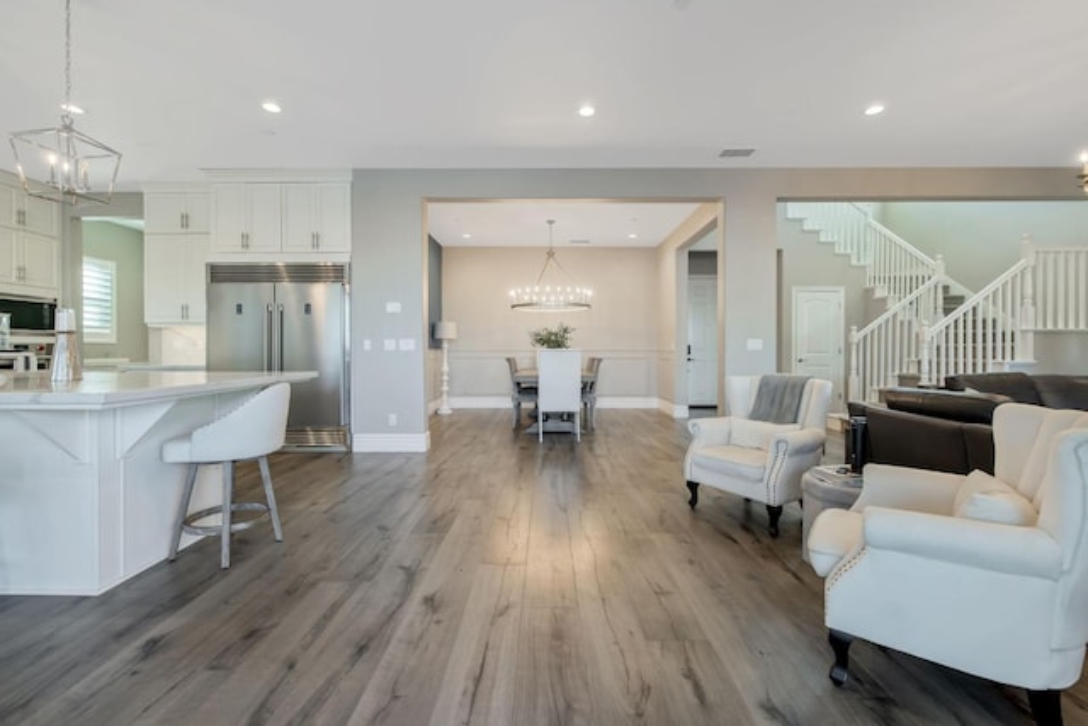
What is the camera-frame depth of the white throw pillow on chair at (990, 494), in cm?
143.2
